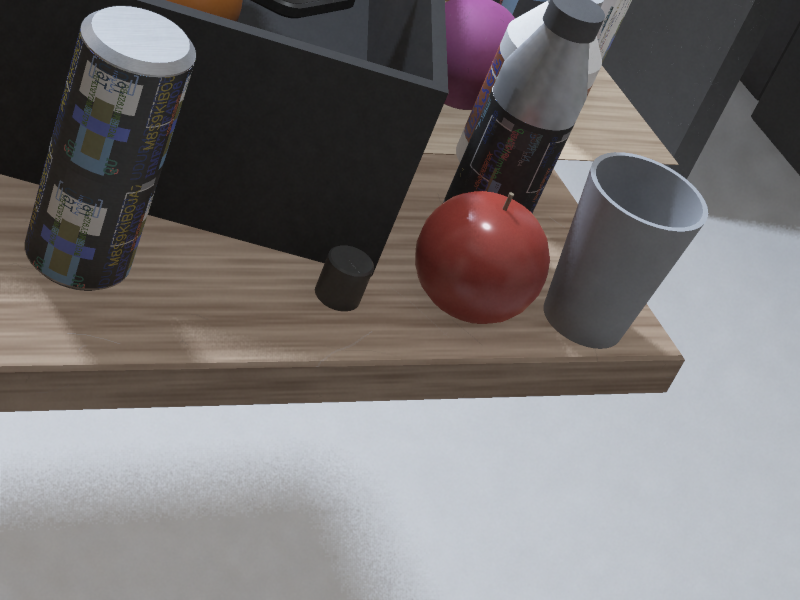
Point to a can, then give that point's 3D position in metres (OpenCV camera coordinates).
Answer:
[108,146], at (-0.132, -0.070, 0.788)

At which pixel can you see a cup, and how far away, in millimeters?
[620, 246], 901 millimeters

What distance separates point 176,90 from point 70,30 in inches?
3.56

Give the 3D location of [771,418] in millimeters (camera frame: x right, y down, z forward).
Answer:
(504, 161, 2362)

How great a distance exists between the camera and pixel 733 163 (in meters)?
2.894

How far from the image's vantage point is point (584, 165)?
2.723m

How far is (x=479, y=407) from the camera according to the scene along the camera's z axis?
85.39 inches

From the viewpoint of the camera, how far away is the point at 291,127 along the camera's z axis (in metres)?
0.875

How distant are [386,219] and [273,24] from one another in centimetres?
24.3

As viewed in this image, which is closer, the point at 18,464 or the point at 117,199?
the point at 117,199

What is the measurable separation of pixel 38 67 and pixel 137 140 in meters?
0.097

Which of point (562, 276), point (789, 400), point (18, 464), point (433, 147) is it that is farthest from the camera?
point (789, 400)

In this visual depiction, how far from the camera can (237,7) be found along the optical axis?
998 millimetres

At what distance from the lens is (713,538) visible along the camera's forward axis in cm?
212.4

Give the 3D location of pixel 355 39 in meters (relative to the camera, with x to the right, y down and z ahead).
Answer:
(-0.029, -0.168, 1.120)

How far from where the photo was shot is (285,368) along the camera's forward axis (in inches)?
33.65

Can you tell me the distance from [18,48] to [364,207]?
0.630 ft

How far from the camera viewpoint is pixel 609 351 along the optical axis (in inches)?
37.52

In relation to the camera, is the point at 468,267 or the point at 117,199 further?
the point at 468,267
